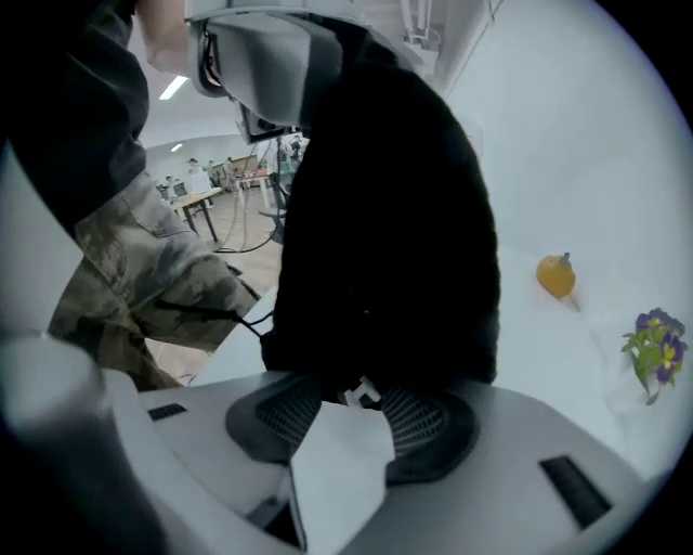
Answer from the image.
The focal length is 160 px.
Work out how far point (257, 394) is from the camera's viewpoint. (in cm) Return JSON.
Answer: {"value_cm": 5.7}
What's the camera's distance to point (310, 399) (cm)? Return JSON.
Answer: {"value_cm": 9.3}
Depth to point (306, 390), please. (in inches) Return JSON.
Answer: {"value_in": 3.5}
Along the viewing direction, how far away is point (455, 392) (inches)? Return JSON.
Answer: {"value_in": 2.4}
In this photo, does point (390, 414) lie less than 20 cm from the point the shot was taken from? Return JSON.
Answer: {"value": true}
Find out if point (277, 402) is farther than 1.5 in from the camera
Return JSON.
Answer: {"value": true}
